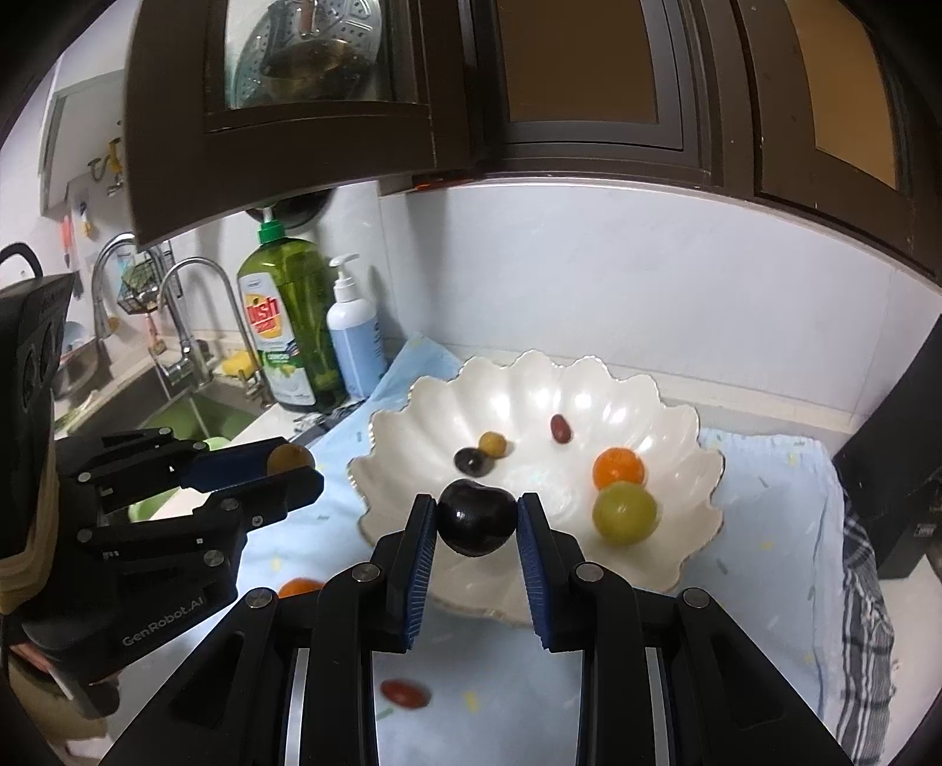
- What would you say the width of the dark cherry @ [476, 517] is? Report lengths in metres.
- 0.027 metres
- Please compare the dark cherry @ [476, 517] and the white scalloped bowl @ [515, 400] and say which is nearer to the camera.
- the dark cherry
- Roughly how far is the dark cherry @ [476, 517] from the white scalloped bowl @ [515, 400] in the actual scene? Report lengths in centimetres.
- 26.9 centimetres
